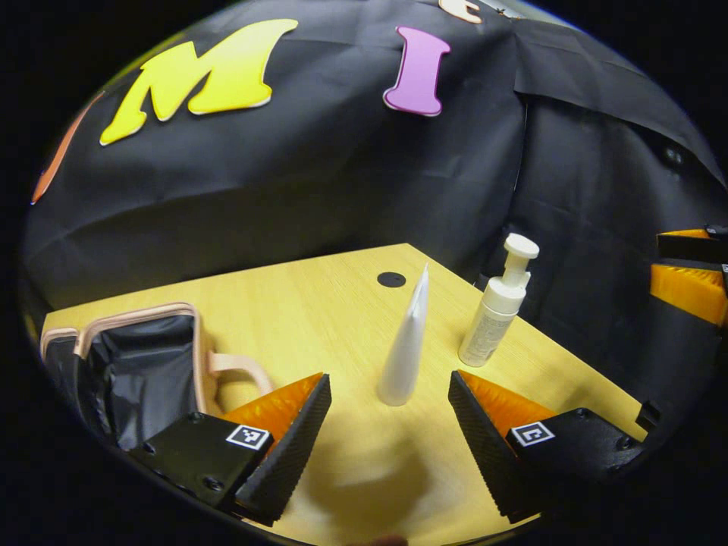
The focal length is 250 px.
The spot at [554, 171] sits 0.508 m from the camera.
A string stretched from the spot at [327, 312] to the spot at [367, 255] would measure 0.225 m.
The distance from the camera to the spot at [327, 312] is 0.378 m.
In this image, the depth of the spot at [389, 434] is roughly 0.201 m.
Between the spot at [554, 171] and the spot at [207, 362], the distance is 0.942 m.
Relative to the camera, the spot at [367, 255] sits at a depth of 0.558 m.
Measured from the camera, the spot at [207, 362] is 0.195 m away.
